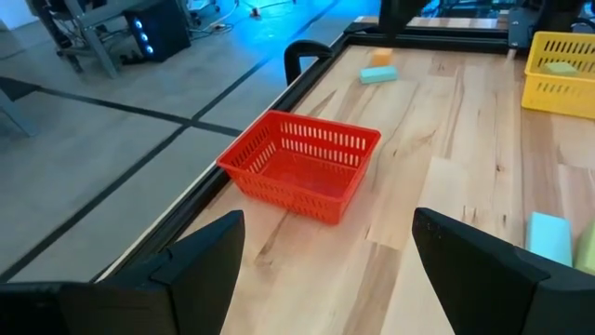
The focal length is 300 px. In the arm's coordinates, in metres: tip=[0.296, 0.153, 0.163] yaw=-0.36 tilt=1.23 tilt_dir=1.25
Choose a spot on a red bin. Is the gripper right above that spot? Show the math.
Red bin: pixel (302, 167)
Spot straight below the gripper: below the image
Gap right in the image: about -0.027 m
Gap up in the image: about 0.230 m
Image right, in the arm's axes = (cos(yaw), sin(yaw)) = (cos(-0.36), sin(-0.36)) = (0.936, -0.352)
Image up, in the arm's axes = (-sin(yaw), cos(yaw)) = (0.352, 0.936)
Move = gap right * image right + gap up * image up = -0.027 * (0.936, -0.352) + 0.230 * (0.352, 0.936) = (0.056, 0.225) m
New position = tip + move = (0.296, 0.153) + (0.056, 0.225) = (0.352, 0.378) m
Distance to move = sqrt(0.056^2 + 0.225^2) = 0.232 m
Lined up (within 0.02 m)? 0.232 >= 0.02, so no
